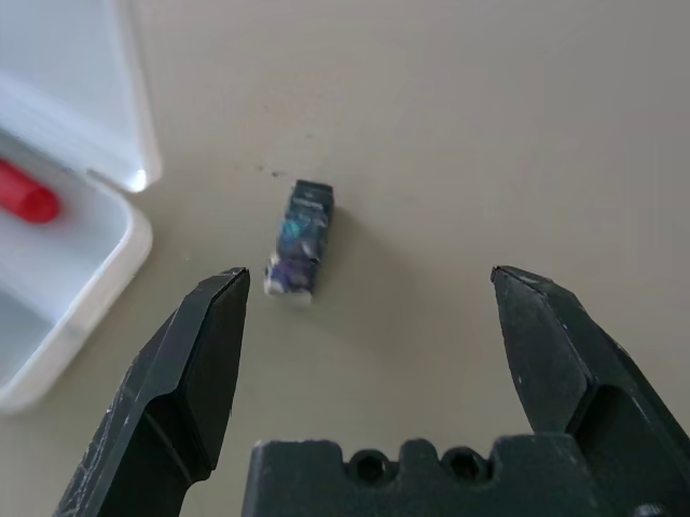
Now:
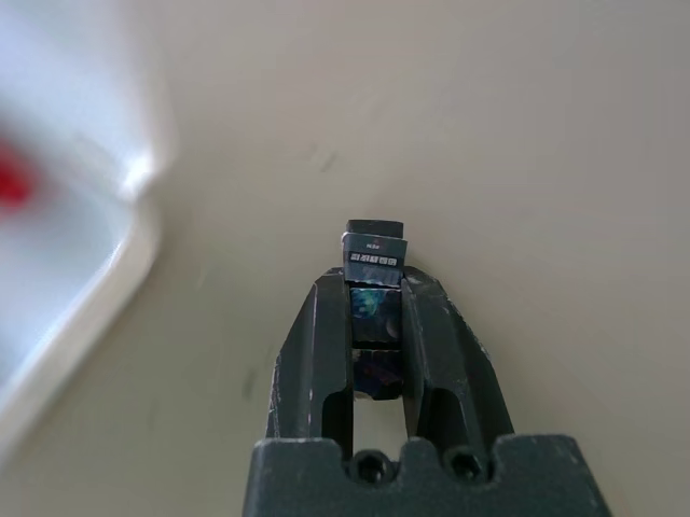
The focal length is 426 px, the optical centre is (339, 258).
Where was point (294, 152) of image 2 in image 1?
[246, 165]
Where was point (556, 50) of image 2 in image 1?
[422, 82]
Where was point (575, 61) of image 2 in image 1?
[435, 88]
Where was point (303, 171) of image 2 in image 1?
[253, 177]
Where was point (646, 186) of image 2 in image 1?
[493, 163]
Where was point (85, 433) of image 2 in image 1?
[103, 376]
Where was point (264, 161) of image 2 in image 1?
[225, 173]
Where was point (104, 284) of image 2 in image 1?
[114, 262]
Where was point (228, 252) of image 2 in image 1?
[203, 237]
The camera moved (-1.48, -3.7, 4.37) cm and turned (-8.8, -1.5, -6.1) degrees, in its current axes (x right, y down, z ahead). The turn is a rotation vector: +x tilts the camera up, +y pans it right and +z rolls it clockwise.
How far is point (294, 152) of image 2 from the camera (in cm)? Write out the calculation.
Same point in image 1: (246, 165)
Lens distortion: small
Corrected for the turn = (246, 165) rotated by (8.8, 1.5, 6.1) degrees = (268, 85)
Shift in y = 85 - 152 = -67 px
Pixels from centre = 85 - 258 = -173 px
Depth = (focal length * move down - pixels from centre * move ahead) / shift = (426 * (-3.7) - (-173) * 4.37) / (-67) = (-1576.2 - (-756.01)) / (-67) = -820.19 / (-67) = 12.2 cm
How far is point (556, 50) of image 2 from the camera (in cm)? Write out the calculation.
Same point in image 1: (422, 82)
Lens distortion: small
Corrected for the turn = (422, 82) rotated by (8.8, 1.5, 6.1) degrees = (464, 10)
Shift in x = 464 - 556 = -92 px
Pixels from centre = 464 - 339 = 125 px
Depth = (focal length * move right - pixels from centre * move ahead) / shift = (426 * (-1.48) - 125 * 4.37) / (-92) = (-630.48 - 546.25) / (-92) = -1176.73 / (-92) = 12.8 cm
